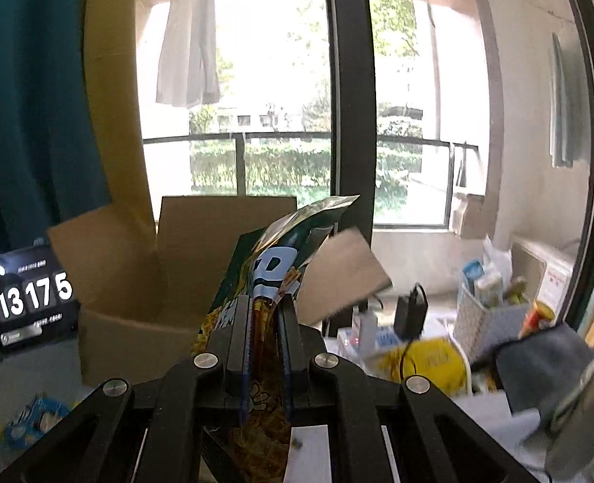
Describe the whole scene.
A black two-fingered gripper holds a shiny, crinkled packet in front of an open cardboard box. To the right is a cluttered area with a basket, a yellow item and other odds and ends. Behind it all, large windows look out on a railing and green hedges.

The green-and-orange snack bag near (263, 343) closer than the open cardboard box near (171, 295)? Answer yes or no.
Yes.

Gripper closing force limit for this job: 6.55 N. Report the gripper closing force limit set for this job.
The gripper closing force limit is 6.55 N.

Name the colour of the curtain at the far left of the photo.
Dark teal

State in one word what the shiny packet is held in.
Gripper

